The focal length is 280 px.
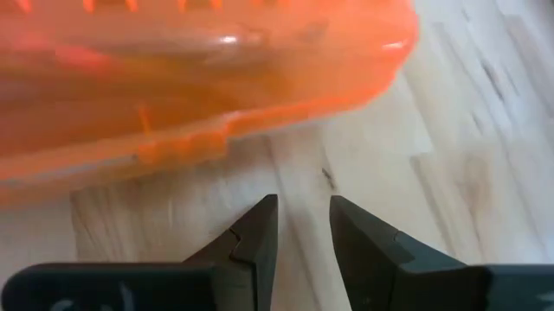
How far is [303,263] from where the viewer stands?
4.67 inches

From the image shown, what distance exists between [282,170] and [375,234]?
62 mm

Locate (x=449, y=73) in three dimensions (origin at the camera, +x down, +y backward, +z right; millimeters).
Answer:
(-56, -187, 116)

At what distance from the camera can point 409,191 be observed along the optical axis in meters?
0.148

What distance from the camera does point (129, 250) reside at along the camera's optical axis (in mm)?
100

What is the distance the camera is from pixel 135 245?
0.101m

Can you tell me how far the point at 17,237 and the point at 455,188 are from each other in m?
0.199

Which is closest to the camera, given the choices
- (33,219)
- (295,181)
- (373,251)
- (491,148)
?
(373,251)

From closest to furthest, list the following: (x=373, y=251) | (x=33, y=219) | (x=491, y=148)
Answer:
(x=373, y=251) → (x=33, y=219) → (x=491, y=148)

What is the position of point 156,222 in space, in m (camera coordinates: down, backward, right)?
(0.024, -0.105, -0.046)

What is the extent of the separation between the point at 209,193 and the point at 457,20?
0.725 ft

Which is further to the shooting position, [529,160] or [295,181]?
[529,160]

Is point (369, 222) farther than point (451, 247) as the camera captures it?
No

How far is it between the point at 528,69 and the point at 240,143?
0.798ft

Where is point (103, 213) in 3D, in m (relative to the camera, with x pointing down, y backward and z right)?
(0.020, -0.101, -0.063)

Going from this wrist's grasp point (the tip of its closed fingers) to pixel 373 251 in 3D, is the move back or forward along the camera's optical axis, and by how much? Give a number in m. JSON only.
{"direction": "back", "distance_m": 0.041}

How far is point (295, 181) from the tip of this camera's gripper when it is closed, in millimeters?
21

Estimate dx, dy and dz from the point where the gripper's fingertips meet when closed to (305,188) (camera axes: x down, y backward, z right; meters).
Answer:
(-0.004, -0.020, 0.002)

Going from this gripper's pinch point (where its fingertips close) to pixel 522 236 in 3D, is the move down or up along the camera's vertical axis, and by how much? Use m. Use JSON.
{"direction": "down", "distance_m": 0.028}

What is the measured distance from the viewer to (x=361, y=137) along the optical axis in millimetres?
148

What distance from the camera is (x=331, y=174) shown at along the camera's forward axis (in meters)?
0.136

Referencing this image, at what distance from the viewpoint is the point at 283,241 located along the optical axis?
4.68 inches

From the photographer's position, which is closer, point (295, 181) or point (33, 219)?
point (33, 219)

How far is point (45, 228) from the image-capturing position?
0.308 feet

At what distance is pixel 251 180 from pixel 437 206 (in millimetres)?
104

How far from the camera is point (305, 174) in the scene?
0.131 metres

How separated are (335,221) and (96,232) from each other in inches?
3.30
